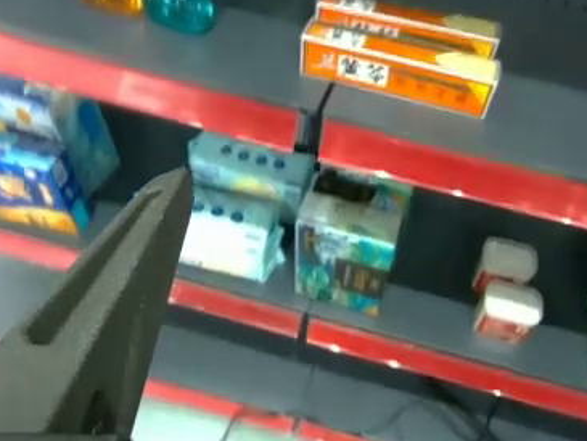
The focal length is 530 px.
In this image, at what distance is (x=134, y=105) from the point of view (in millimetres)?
531

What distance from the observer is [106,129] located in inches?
35.31

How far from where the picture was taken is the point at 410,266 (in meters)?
0.849

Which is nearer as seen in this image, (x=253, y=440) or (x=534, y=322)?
(x=534, y=322)

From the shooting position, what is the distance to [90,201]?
894mm

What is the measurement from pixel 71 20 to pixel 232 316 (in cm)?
45.5

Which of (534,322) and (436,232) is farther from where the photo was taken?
(436,232)

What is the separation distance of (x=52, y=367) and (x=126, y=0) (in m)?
0.554

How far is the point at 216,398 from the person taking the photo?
3.452 feet

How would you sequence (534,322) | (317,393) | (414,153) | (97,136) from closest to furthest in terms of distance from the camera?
(414,153), (534,322), (97,136), (317,393)

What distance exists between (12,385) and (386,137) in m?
0.429

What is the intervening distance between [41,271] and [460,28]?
103.3cm

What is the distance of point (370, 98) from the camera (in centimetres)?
50.2

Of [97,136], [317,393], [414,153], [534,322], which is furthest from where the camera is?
[317,393]

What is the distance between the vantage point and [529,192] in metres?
0.457

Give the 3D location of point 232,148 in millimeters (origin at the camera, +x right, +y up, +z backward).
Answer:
(-95, 116, -864)

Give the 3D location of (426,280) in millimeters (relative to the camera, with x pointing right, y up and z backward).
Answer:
(217, -97, -835)

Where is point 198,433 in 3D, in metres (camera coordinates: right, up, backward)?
(-0.194, -0.447, -1.146)

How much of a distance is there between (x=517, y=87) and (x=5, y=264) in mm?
1112

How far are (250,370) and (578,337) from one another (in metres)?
0.624

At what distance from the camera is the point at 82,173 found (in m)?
0.866

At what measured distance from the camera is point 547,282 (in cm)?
83.4
